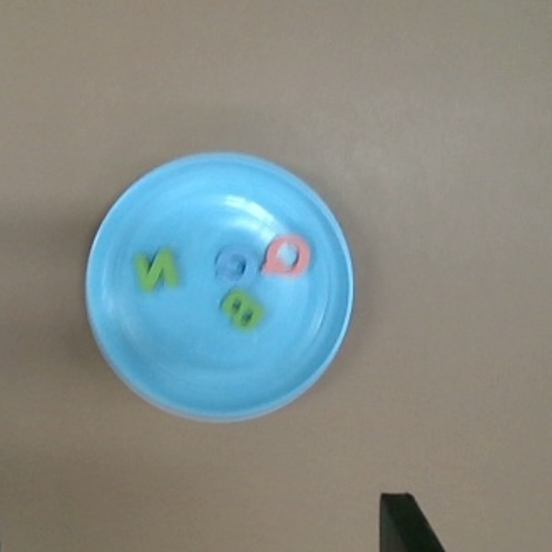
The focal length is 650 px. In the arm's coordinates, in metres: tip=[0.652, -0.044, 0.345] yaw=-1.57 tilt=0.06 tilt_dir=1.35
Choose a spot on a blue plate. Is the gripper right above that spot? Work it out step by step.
Blue plate: at (221, 275)
Going straight down, the gripper lands at: (240, 303)
Error right in the image: about -0.014 m
Error up in the image: about 0.022 m
Image right, in the arm's axes = (cos(yaw), sin(yaw)) = (cos(-1.57), sin(-1.57)) = (0.001, -1.000)
Image up, in the arm's axes = (-sin(yaw), cos(yaw)) = (1.000, 0.001)
Move = error right * image right + error up * image up = -0.014 * (0.001, -1.000) + 0.022 * (1.000, 0.001) = (0.022, 0.014) m
New position = tip + move = (0.652, -0.044) + (0.022, 0.014) = (0.674, -0.030) m
Length of the move = sqrt(0.022^2 + 0.014^2) = 0.026 m
Lined up (within 0.02 m)? 0.026 >= 0.02, so no
